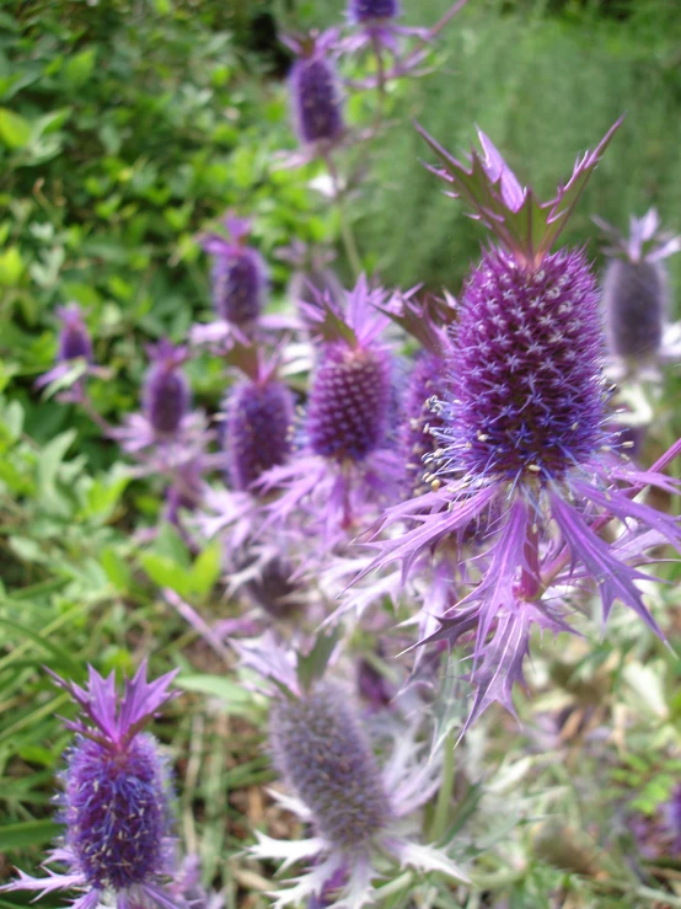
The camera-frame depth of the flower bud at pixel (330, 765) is 24.2 centimetres.
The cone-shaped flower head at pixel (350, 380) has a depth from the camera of 25.2 centimetres.
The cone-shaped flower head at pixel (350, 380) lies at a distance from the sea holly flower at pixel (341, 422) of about 1.0 centimetres.
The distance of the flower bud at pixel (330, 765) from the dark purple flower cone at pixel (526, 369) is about 9.5 centimetres.
